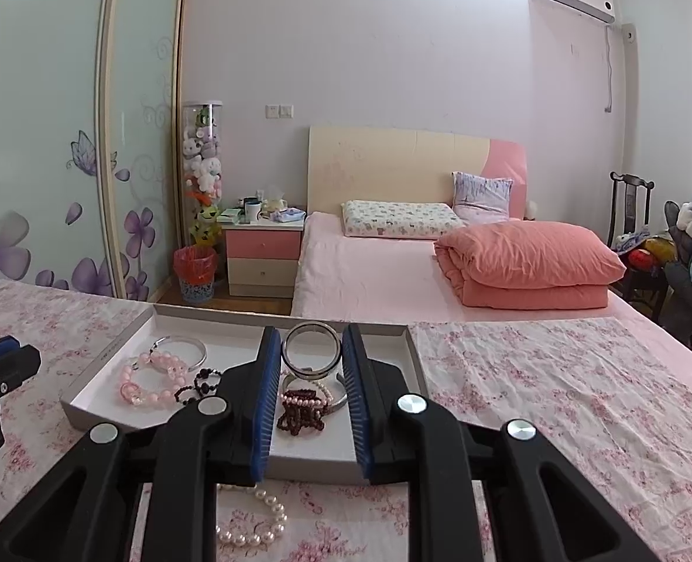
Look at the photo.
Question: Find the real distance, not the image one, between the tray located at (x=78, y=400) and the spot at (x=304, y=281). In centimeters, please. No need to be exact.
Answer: 112 cm.

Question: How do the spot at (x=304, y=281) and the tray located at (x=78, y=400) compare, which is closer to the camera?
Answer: The tray located at (x=78, y=400).

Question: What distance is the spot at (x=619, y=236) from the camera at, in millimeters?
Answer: 1899 mm.

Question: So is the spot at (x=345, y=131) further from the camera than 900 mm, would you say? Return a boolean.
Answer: True

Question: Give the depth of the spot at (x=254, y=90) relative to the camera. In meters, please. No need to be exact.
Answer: 2.00 m.

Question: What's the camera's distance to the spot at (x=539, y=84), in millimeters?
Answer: 2034 mm.

